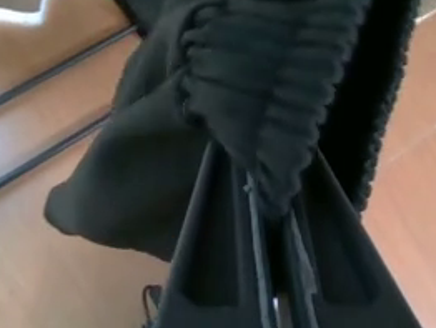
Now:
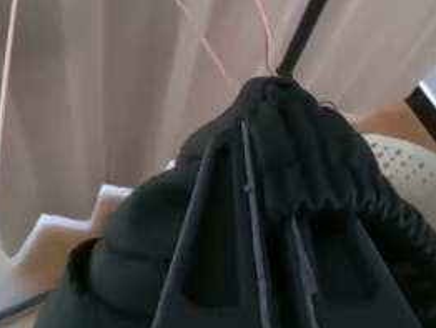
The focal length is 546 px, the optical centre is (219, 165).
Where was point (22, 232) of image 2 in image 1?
out of view
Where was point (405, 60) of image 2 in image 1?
out of view
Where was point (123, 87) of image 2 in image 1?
out of view
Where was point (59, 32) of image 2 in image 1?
out of view
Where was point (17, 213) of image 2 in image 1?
out of view
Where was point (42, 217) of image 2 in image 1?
out of view
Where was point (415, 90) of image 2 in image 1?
out of view
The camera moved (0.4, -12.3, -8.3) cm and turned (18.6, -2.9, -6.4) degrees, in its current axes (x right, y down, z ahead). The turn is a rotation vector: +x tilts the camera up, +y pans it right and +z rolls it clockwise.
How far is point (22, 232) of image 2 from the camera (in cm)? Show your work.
Match in image 1: out of view, so can't triangulate
Depth by eye ≈ 132.4 cm
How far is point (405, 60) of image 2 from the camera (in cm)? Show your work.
Match in image 1: out of view, so can't triangulate
Depth by eye ≈ 161.0 cm
